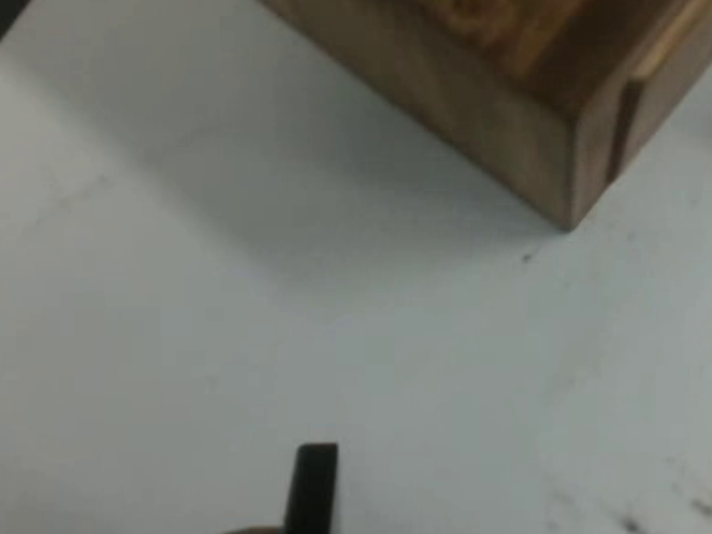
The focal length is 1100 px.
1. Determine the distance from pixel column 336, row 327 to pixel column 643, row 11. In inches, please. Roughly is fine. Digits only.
7
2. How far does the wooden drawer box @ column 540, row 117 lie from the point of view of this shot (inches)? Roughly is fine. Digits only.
9
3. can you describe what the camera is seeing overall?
the camera is looking at a pale, whitish surface with some dark smudges on it. the corner of a brown wooden object sits at the upper right and casts a soft shadow. a dark piece, probably part of the gripper, pokes in from the bottom edge.
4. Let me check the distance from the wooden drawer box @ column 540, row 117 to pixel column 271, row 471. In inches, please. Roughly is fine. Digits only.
7
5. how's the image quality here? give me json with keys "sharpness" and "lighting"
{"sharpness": "soft and a bit blurry", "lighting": "dim, with soft shadows"}
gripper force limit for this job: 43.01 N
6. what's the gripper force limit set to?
43.01 N
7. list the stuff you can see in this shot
a brown wooden box-like object, a whitish surface with dark marks, and a black piece at the bottom edge that's likely the gripper.
